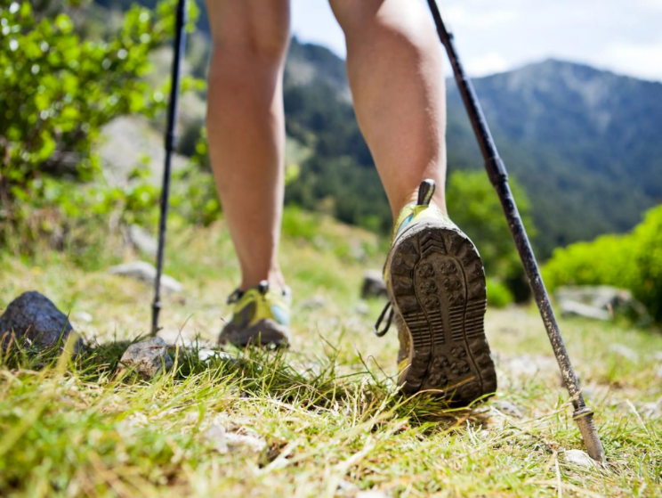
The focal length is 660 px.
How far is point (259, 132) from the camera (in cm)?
90.0
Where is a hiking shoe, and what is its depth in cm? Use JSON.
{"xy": [438, 305], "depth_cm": 77.7}
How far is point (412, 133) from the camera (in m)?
0.802
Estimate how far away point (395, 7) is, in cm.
82.4
